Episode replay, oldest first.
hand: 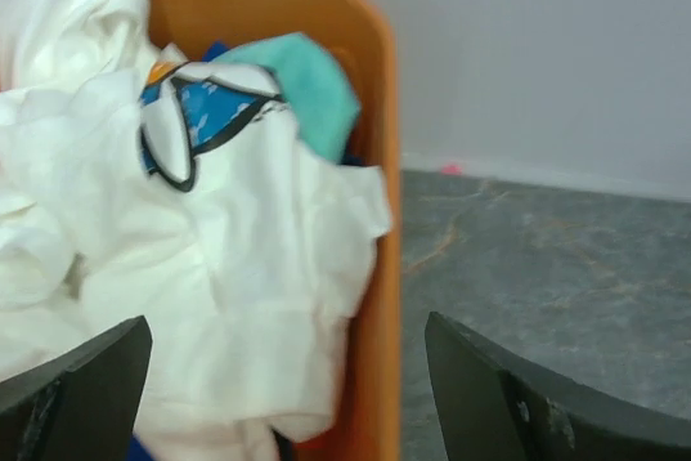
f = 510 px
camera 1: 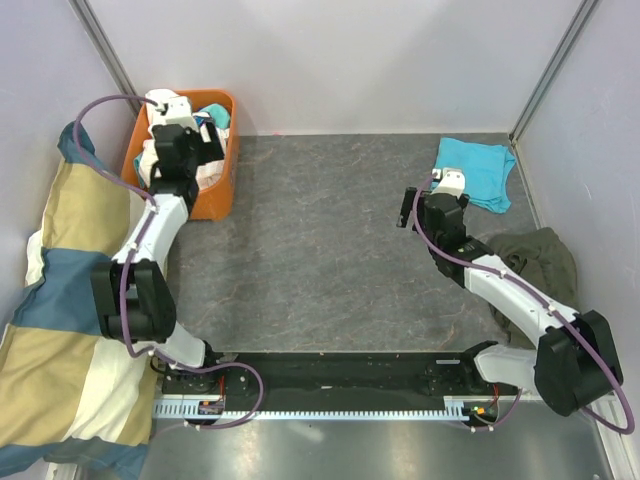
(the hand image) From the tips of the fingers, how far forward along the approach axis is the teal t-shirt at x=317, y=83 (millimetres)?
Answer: The remaining forward travel before the fingers are even with the teal t-shirt at x=317, y=83 is 219 mm.
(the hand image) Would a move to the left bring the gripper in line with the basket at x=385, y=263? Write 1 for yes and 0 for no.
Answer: 0
